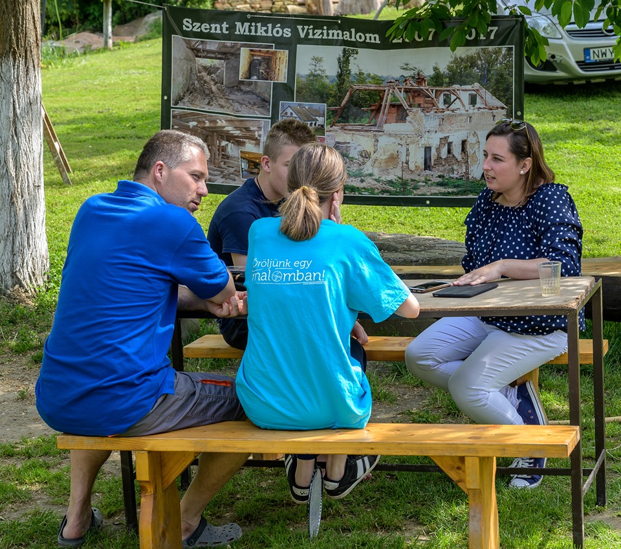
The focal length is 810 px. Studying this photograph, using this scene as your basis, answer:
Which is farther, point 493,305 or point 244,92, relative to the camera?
point 244,92

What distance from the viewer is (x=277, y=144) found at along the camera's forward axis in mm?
3711

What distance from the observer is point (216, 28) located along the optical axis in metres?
5.50

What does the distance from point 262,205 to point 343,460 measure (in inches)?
49.4

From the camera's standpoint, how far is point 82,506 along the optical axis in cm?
318

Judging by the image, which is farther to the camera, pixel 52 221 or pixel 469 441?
pixel 52 221

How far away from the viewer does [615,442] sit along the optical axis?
13.1 ft

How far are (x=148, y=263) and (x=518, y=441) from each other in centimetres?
137

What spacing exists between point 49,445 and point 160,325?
170 cm

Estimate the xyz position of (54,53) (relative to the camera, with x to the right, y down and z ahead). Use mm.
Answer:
(-6629, -5710, 20953)

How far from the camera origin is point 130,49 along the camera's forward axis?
70.2 ft

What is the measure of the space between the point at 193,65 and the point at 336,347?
342cm

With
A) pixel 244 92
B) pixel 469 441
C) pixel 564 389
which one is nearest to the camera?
pixel 469 441

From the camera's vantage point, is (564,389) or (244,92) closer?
(564,389)

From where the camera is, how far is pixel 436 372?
3748mm

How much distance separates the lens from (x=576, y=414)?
3.11 metres

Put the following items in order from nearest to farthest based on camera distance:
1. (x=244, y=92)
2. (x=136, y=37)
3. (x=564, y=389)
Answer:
(x=564, y=389), (x=244, y=92), (x=136, y=37)

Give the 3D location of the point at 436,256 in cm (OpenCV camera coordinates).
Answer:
(89, -13, 572)

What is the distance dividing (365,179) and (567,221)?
2434mm

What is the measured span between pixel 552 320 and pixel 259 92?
2.93 metres

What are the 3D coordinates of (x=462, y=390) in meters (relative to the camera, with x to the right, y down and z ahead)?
(0.66, 0.50, 3.51)

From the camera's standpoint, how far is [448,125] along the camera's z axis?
221 inches

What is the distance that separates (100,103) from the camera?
15.1 m
